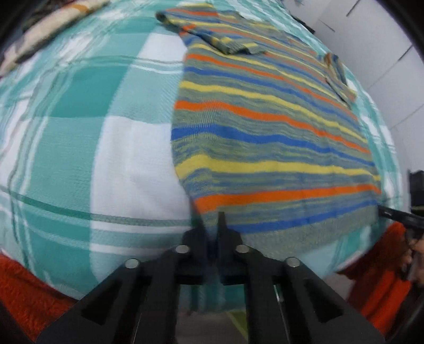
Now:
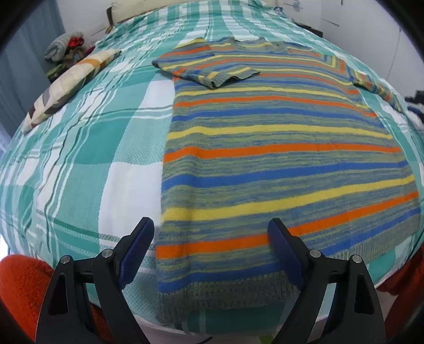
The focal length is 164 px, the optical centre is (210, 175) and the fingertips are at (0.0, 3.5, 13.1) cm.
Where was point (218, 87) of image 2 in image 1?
[230, 53]
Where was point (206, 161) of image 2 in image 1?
[229, 116]
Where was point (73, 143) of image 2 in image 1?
[47, 90]
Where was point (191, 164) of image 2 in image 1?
[215, 116]
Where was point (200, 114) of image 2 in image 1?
[215, 73]
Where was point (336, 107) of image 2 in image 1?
[327, 103]
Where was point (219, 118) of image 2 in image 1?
[235, 80]
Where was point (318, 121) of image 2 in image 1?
[315, 110]
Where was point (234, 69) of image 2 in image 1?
[244, 41]
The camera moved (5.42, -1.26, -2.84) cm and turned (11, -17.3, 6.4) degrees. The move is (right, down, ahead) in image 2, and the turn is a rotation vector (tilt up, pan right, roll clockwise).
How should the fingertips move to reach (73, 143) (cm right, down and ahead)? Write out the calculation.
Same point in image 1: (47, 90)
Lens distortion: too large to triangulate
Estimated depth ≈ 17.8 cm
Right of the camera ≈ -20.6 cm
Down from the camera ≈ -4.9 cm
From the fingertips = (right, down, depth) - fingertips = (-20.6, -4.9, 17.8) - (0.0, 3.5, 13.1) = (-20.6, -8.4, 4.7) cm
Between the fingers? no
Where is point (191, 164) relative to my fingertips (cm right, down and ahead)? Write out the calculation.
Same point in image 1: (215, 116)
Lens distortion: small
Corrected for the turn = (215, 116) rotated by (-11, 17.3, -6.4) degrees = (260, 145)
Parallax in x = 260 - 191 = 69 px
Pixels from centre = 260 - 210 = 50 px
Depth = (focal length × move right - pixels from centre × move ahead) / parallax = (164 × 5.42 - 50 × (-2.84)) / 69 = (888.88 - (-142)) / 69 = 1030.88 / 69 = 14.9 cm
Right of the camera = (x - centre x) × depth / focal length = (191 - 210) × 14.9 / 164 = -1.7 cm
Down from the camera = (y - centre y) × depth / focal length = (164 - 175) × 14.9 / 164 = -1.0 cm
From the fingertips = (right, down, depth) - fingertips = (-1.7, -1.0, 14.9) - (0.0, 3.5, 13.1) = (-1.7, -4.5, 1.8) cm
Between the fingers? no
